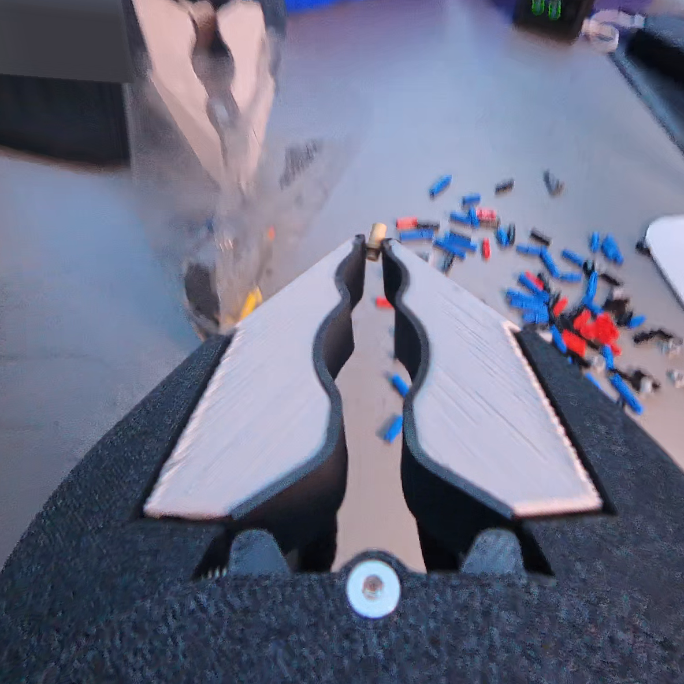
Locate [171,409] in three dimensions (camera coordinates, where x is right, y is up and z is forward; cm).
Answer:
(-2.8, -1.1, 8.3)

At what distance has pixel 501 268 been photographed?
0.308m

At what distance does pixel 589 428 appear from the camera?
0.074 m

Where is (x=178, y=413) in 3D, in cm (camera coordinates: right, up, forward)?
(-2.7, -1.1, 8.2)

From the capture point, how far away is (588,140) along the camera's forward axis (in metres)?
0.383

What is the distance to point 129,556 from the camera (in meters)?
0.064

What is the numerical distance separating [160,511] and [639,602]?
0.201 feet

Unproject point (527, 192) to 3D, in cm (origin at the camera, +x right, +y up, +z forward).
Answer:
(14.8, 11.9, 34.6)

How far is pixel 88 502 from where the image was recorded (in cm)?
7.0

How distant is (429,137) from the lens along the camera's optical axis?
1.211 feet

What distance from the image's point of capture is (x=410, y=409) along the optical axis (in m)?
0.080

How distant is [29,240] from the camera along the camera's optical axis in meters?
0.296

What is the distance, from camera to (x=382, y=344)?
27.6 cm

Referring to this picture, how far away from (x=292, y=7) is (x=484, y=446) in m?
0.514
